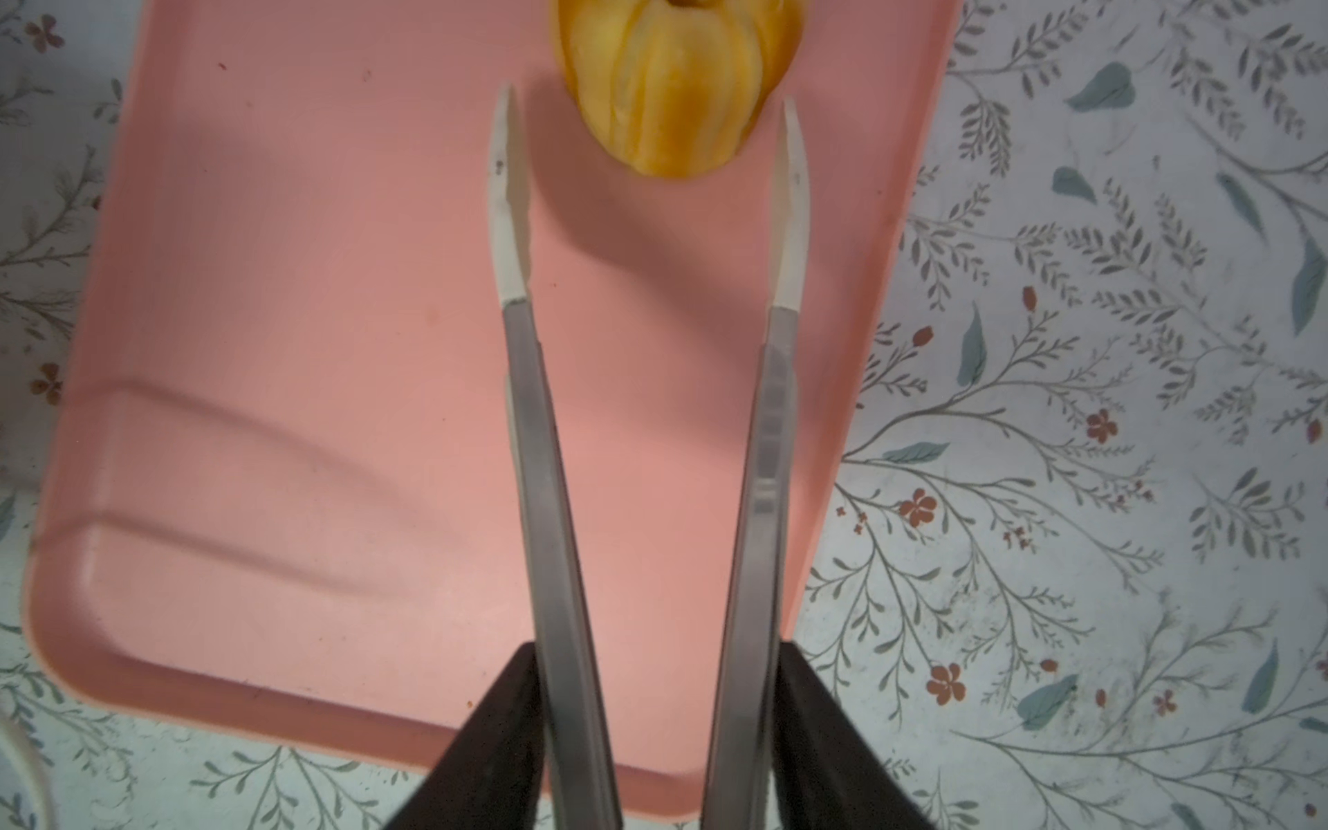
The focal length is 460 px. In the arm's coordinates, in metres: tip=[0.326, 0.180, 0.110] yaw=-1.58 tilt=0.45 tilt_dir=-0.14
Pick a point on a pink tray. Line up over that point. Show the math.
Pink tray: pixel (279, 568)
Going straight down, the gripper lands at: (640, 533)
Offset right in the image ≈ -0.137 m
Offset up in the image ≈ -0.009 m
Image right, in the arm's axes = (cos(yaw), sin(yaw)) = (cos(-1.58), sin(-1.58)) = (-0.009, -1.000)
Image up, in the arm's axes = (-sin(yaw), cos(yaw)) = (1.000, -0.009)
Move = offset right × image right + offset up × image up = -0.137 × (-0.009, -1.000) + (-0.009) × (1.000, -0.009) = (-0.008, 0.137) m
Goal = tip + move = (0.326, 0.180) + (-0.008, 0.137) = (0.318, 0.317) m
Distance to move = √((-0.008)² + 0.137²) = 0.137 m
Lined up before the move (within 0.02 m)? 0.137 ≥ 0.02, so no
